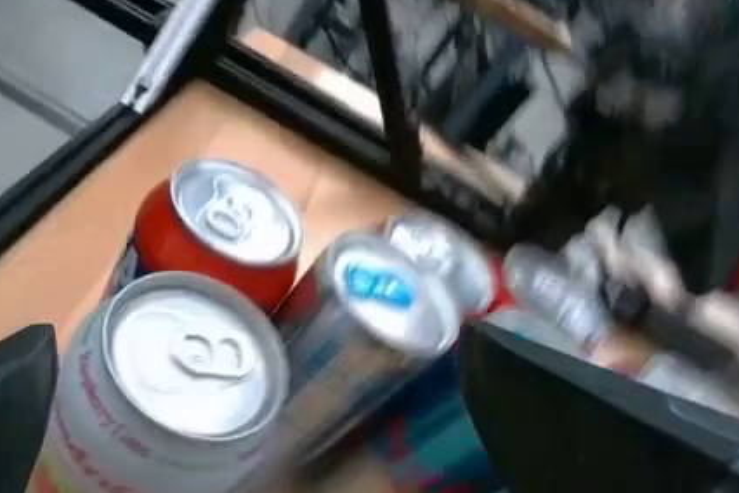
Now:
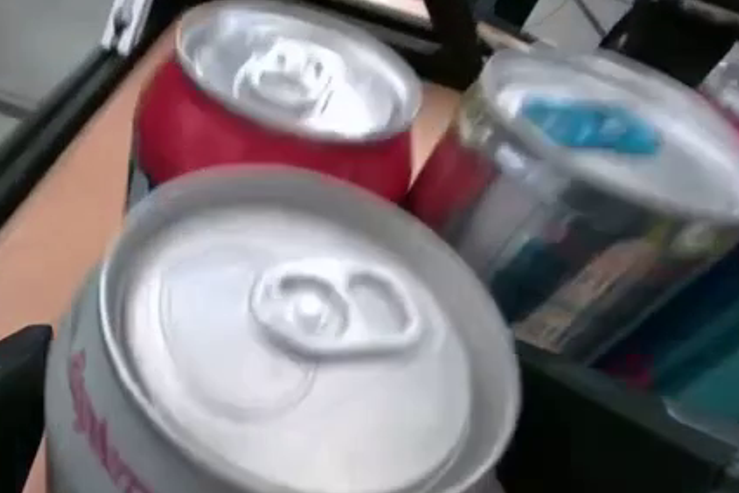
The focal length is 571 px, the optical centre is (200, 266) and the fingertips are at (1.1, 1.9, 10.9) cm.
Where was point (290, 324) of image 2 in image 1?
[186, 357]
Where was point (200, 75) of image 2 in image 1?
[180, 205]
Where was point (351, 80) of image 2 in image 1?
[270, 220]
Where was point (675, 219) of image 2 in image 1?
[398, 350]
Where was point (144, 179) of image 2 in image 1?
[135, 254]
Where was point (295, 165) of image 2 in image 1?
[218, 278]
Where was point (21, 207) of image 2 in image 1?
[38, 225]
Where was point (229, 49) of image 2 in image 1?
[201, 189]
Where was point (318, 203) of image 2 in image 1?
[219, 305]
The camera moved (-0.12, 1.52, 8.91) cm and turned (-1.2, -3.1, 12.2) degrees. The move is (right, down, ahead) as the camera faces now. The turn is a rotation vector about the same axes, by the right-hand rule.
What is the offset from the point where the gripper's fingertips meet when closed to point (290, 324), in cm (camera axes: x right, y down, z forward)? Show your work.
Same point in image 1: (186, 357)
Lens distortion: small
With the camera's turn undone = (186, 357) rotated by (1.2, 3.1, -12.2) degrees = (235, 343)
Parallax in x = 235 - 290 = -55 px
Pixels from centre = 235 - 200 = 35 px
Depth = (focal length * move right - pixels from centre * move ahead) / parallax = (571 * (-0.12) - 35 * 8.91) / (-55) = (-68.52 - 311.85) / (-55) = -380.37 / (-55) = 6.9 cm
Right of the camera = (x - centre x) * depth / focal length = (290 - 200) * 6.9 / 571 = 1.1 cm
Down from the camera = (y - centre y) * depth / focal length = (324 - 266) * 6.9 / 571 = 0.7 cm
From the fingertips = (right, down, depth) - fingertips = (1.1, 0.7, 6.9) - (1.1, 1.9, 10.9) = (0.0, -1.2, -4.0) cm
Between the fingers? no
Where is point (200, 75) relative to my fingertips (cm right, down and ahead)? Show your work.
Same point in image 1: (180, 205)
Lens distortion: small
With the camera's turn undone = (180, 205) rotated by (1.2, 3.1, -12.2) degrees = (197, 195)
Parallax in y = 195 - 75 = 120 px
Pixels from centre = 195 - 266 = -71 px
Depth = (focal length * move down - pixels from centre * move ahead) / parallax = (571 * 1.52 - (-71) * 8.91) / 120 = (867.92 - (-632.61)) / 120 = 1500.53 / 120 = 12.5 cm
Right of the camera = (x - centre x) * depth / focal length = (200 - 200) * 12.5 / 571 = 0.0 cm
Down from the camera = (y - centre y) * depth / focal length = (75 - 266) * 12.5 / 571 = -4.2 cm
From the fingertips = (right, down, depth) - fingertips = (0.0, -4.2, 12.5) - (1.1, 1.9, 10.9) = (-1.1, -6.1, 1.6) cm
Between the fingers? no
